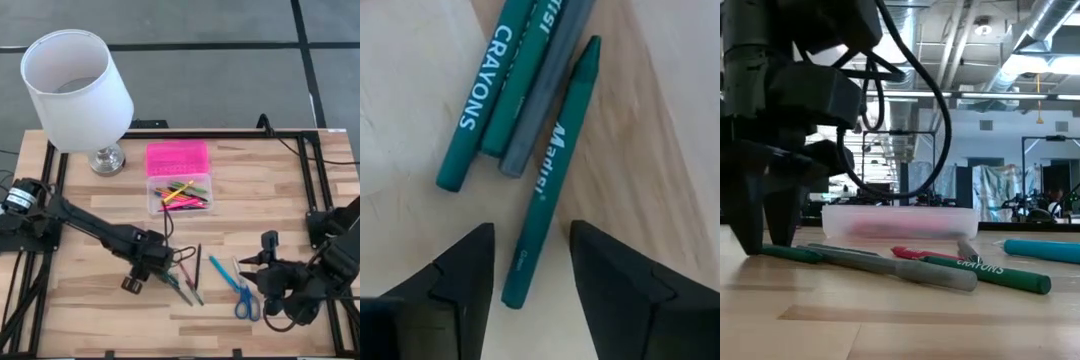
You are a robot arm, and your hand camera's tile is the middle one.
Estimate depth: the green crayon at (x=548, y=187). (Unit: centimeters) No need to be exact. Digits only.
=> 10
